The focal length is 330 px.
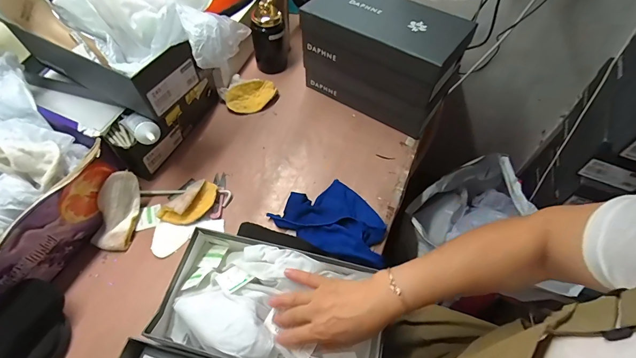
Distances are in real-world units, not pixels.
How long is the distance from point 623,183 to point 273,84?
2.484 ft

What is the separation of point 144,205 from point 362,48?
1.634 feet

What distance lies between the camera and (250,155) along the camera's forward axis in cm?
69.0

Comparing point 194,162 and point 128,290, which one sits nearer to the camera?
point 128,290

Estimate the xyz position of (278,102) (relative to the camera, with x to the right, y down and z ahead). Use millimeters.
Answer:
(-91, -175, 764)

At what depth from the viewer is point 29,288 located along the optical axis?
1.581ft

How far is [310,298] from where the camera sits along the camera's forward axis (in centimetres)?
41.4

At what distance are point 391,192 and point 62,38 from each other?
63.5 centimetres

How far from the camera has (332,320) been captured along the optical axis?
383mm

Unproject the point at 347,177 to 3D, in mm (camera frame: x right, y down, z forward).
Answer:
(57, -3, 658)

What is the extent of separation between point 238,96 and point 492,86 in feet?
2.27

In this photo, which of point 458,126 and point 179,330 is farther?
point 458,126

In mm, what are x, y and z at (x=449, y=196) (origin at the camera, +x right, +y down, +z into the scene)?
(322, 43, 819)

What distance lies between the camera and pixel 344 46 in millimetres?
635

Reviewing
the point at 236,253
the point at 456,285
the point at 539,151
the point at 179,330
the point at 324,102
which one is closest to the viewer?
the point at 456,285

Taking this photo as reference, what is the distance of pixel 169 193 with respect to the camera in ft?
2.03

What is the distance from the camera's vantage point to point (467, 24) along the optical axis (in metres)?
0.61

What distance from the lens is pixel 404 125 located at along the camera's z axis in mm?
703

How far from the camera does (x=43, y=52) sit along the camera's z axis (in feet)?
1.86

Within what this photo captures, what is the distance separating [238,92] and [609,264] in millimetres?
686

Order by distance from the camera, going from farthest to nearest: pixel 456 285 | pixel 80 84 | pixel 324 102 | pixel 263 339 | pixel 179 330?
1. pixel 324 102
2. pixel 80 84
3. pixel 179 330
4. pixel 263 339
5. pixel 456 285

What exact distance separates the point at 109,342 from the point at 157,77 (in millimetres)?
393

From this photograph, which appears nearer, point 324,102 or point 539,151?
point 324,102
